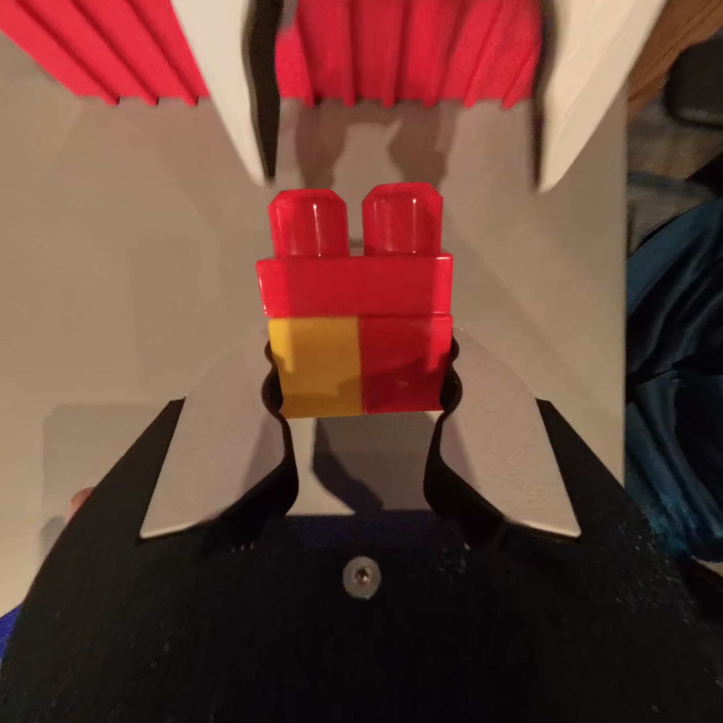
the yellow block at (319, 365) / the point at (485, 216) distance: 21.9 cm
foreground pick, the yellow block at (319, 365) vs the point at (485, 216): the yellow block at (319, 365)
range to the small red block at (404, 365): 11.4 cm
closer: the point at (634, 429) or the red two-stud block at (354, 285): the red two-stud block at (354, 285)
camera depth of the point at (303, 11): 18.1 cm
